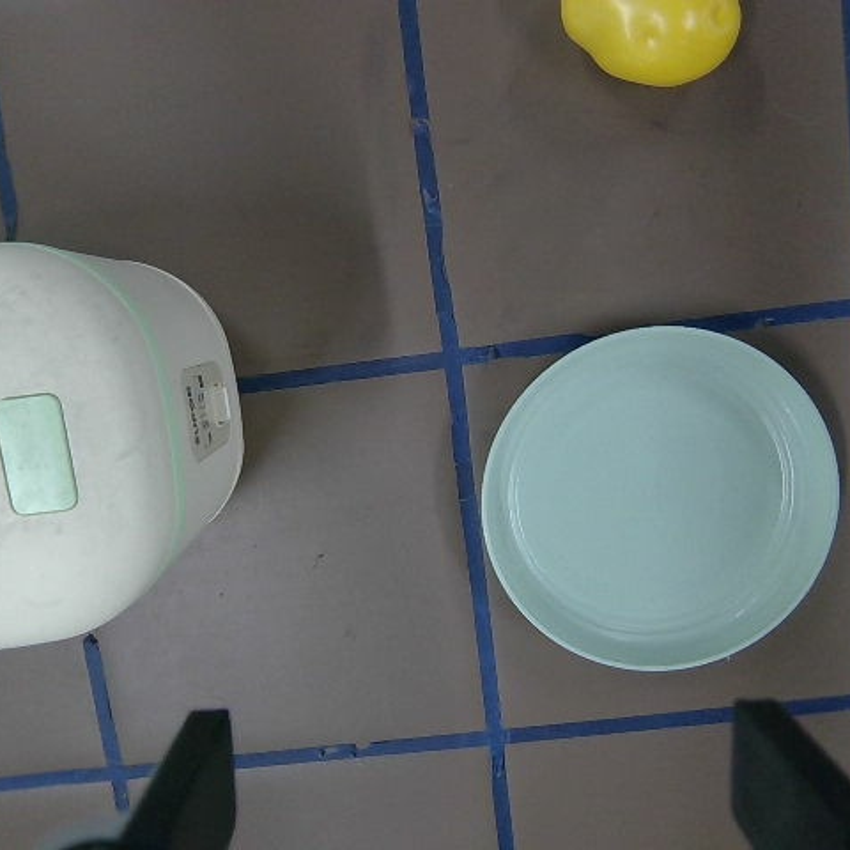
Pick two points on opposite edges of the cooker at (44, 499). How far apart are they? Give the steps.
Actual size ≈ 15.6 cm
Opposite edges: (44, 247), (44, 640)
Size in the image = 640 - 247 = 393 px
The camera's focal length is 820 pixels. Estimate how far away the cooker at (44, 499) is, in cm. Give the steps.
Distance = focal length × actual size / size in the image = 820 × 15.6 / 393 = 32.5 cm
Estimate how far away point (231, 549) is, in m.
0.51
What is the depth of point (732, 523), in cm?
48.2
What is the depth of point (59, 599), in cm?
32.0
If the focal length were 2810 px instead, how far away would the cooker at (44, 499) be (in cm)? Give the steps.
Distance = focal length × actual size / size in the image = 2810 × 15.6 / 393 = 111.5 cm
